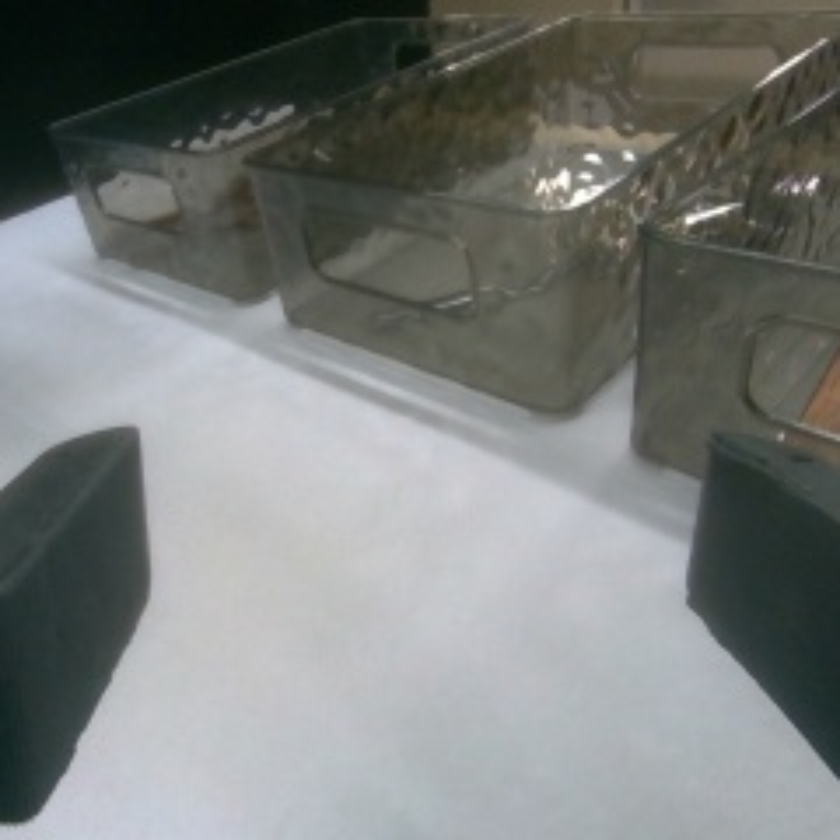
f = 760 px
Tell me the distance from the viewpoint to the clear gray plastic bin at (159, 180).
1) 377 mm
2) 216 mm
1
